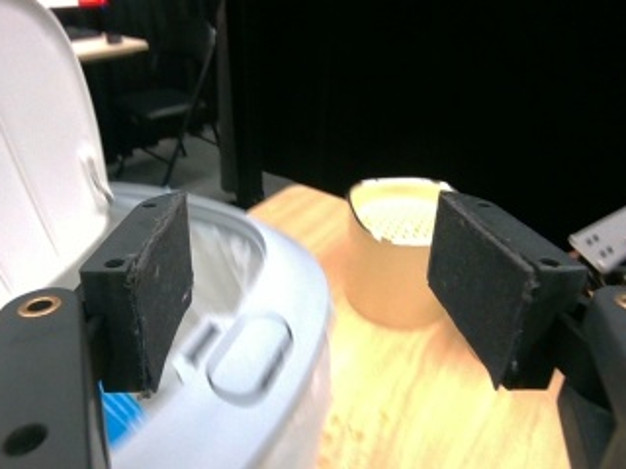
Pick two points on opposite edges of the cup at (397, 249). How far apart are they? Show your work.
Real size ≈ 18.9 cm
Edge pixels: (395, 327), (399, 178)
Apparent size = √((399 − 395)² + (327 − 178)²) = 149 px
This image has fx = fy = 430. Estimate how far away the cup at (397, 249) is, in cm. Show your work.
Depth = focal length × real size / apparent size = 430 × 18.9 / 149 = 54.5 cm
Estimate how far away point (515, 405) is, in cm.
42.0
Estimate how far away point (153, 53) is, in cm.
226.2
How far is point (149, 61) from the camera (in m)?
2.25
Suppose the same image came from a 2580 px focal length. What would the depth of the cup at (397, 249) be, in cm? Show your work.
Depth = focal length × real size / apparent size = 2580 × 18.9 / 149 = 327.3 cm
